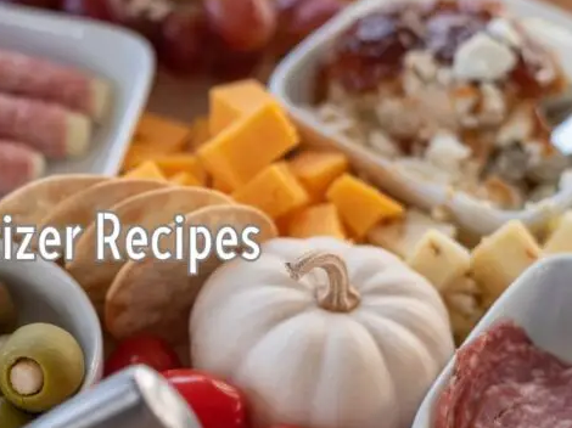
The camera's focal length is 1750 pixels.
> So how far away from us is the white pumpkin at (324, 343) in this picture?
The depth is 0.553 meters.
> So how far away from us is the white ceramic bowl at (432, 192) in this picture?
The depth is 0.634 meters.
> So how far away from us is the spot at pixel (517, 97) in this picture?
The depth is 0.654 meters.
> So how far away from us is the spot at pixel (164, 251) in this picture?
The depth is 0.574 meters.
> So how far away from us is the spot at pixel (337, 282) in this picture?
The depth is 0.557 meters.
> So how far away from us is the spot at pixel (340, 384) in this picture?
The depth is 0.547 meters.
